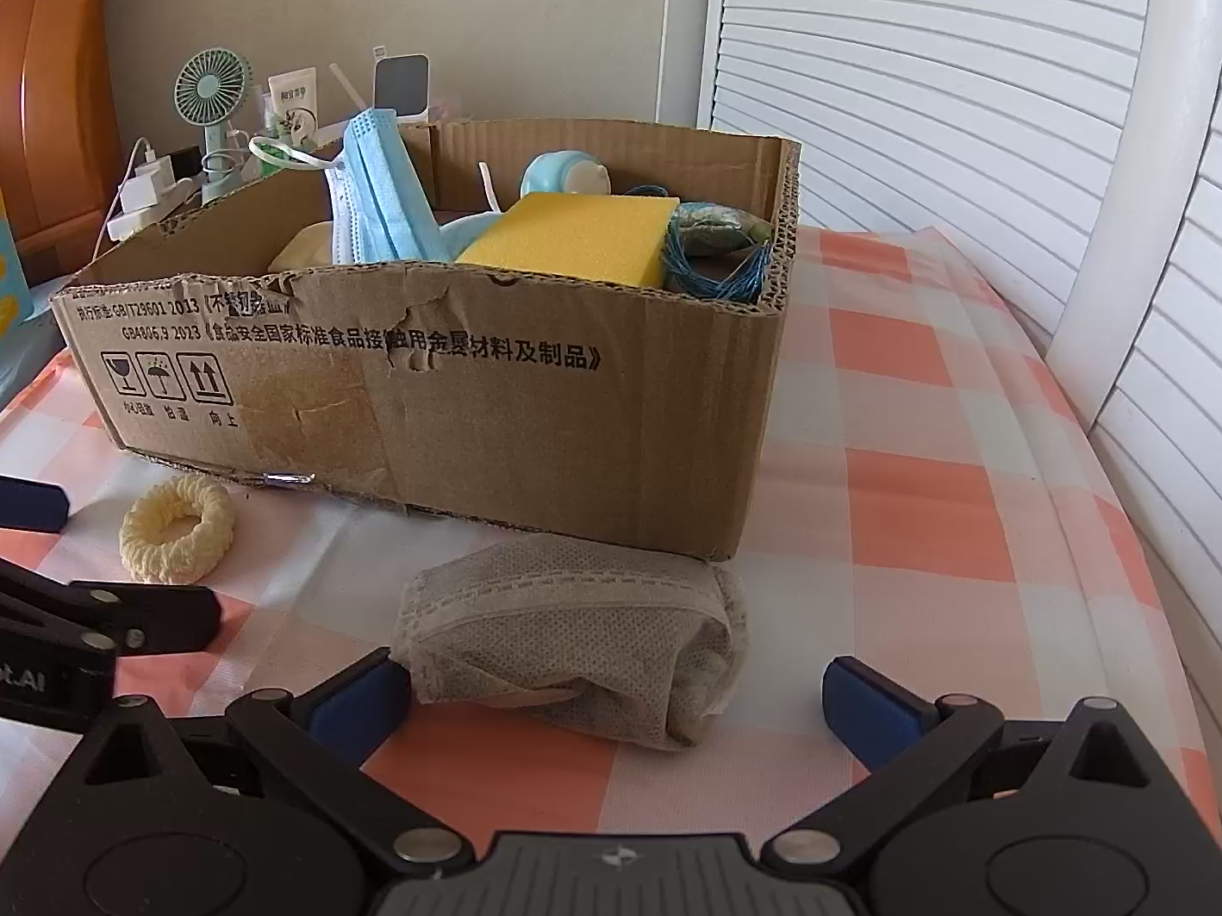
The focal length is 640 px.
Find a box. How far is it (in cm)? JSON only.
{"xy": [599, 412], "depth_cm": 14.0}
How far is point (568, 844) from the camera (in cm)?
6.1
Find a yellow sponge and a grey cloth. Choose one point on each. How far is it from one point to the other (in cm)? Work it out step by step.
Yellow sponge: pixel (551, 233), depth ≈ 22.2 cm
Grey cloth: pixel (623, 644), depth ≈ 12.8 cm
Gap in the image plane ≈ 13.2 cm
Depth gap = 22.2 - 12.8 = 9.4 cm
Total distance = √(gap in the image plane² + depth gap²) = √(13.2² + 9.4²) = 16.2 cm
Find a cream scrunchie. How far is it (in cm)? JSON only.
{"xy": [164, 563], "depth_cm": 15.1}
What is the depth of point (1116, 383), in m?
0.252
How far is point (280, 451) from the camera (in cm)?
17.6
